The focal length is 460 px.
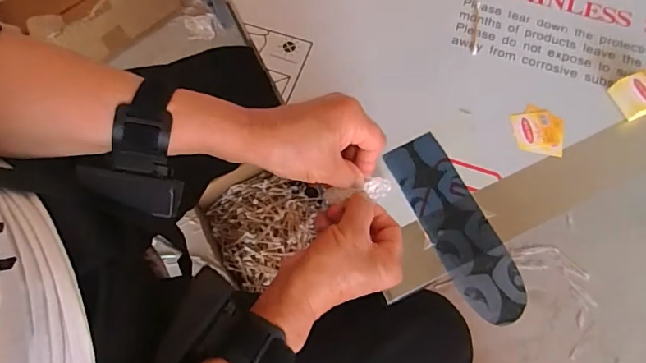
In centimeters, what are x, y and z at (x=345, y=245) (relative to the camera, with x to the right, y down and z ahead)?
(1.6, 4.6, 33.6)

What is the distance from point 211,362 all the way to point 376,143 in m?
0.193

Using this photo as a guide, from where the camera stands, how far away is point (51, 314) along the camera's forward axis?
261 mm

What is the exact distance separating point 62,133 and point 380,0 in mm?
378

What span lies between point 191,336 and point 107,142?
0.143 m

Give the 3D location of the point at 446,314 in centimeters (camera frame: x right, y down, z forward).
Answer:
(13.1, 14.0, 48.3)

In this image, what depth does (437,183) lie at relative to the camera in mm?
459

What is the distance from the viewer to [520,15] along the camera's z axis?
0.524m

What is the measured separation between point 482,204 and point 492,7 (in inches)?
9.45

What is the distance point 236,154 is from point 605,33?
448mm

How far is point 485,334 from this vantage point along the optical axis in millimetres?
848

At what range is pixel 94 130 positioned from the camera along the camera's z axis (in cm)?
30.4

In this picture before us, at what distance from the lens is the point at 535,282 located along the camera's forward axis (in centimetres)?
87.0

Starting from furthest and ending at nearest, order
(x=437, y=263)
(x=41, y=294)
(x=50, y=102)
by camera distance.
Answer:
(x=437, y=263) > (x=50, y=102) > (x=41, y=294)

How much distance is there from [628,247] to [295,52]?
78.1cm

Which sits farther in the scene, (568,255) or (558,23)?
(568,255)

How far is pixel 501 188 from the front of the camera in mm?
455

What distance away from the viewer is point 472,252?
1.425ft

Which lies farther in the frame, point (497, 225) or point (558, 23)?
point (558, 23)

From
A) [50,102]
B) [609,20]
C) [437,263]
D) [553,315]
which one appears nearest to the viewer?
[50,102]

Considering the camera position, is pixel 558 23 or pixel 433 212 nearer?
pixel 433 212

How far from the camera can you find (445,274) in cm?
42.9

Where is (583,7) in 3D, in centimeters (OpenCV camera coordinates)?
(30.1, -20.0, 52.5)
